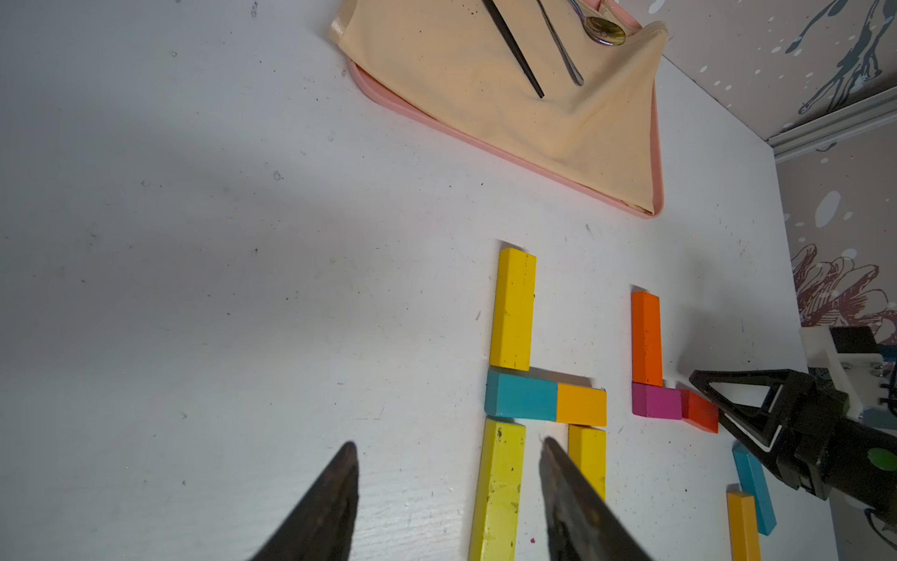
In the camera picture, the jaws need to travel toward the yellow block at pixel column 493, row 532 by going down.
The forward offset of the pink tray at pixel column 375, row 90 from the gripper's fingertips along the gripper's axis is 199 mm.
Counting only the direction the gripper points, the yellow block at pixel column 493, row 532 is ahead of the jaw tips by 54 mm.
The horizontal and vertical correction to target the pink tray is 52 mm left and 97 mm up.
To reach the yellow block at pixel column 493, row 532, the hand has to go right.
